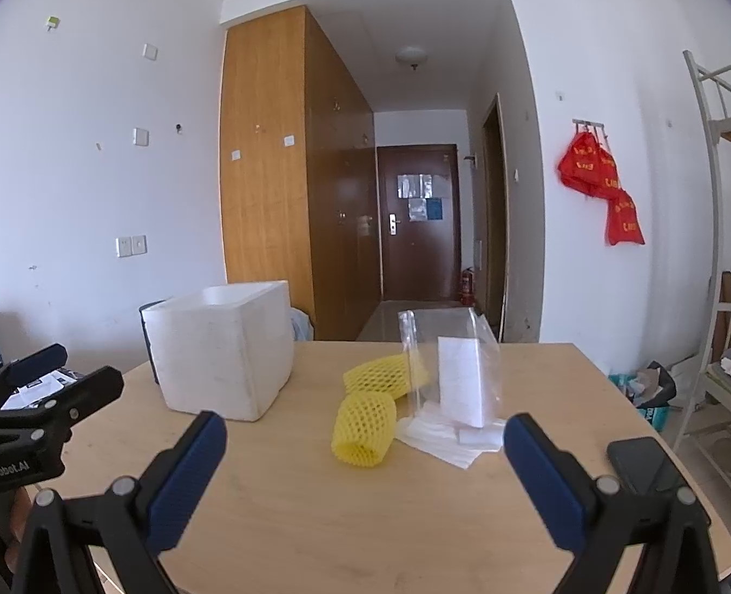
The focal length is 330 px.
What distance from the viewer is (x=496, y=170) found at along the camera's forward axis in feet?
8.722

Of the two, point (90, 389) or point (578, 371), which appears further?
point (578, 371)

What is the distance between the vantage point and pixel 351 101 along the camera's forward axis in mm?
2681

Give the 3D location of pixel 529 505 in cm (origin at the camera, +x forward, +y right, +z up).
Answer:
(22.9, 15.0, -18.6)

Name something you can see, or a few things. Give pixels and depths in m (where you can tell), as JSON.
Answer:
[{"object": "phone", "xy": [642, 464]}, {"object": "counter", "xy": [364, 546], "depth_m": 0.209}, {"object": "clear bag", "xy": [453, 373]}]

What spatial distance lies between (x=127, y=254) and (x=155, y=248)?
182 millimetres

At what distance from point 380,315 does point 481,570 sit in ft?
11.280

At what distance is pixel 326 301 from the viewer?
208.4 cm

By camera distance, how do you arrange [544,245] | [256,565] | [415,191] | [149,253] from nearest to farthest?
[256,565] < [149,253] < [544,245] < [415,191]

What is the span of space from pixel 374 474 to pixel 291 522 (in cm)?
10.0

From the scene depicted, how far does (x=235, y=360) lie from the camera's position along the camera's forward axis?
14.67 inches

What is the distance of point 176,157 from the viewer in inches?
55.62

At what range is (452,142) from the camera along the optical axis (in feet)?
12.320

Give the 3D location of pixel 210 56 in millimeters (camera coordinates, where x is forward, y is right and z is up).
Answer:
(1494, -956, 1523)

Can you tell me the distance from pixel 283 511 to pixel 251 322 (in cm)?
22.2

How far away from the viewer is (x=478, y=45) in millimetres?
1999

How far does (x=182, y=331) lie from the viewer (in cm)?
37.6

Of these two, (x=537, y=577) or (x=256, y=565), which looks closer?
(x=537, y=577)
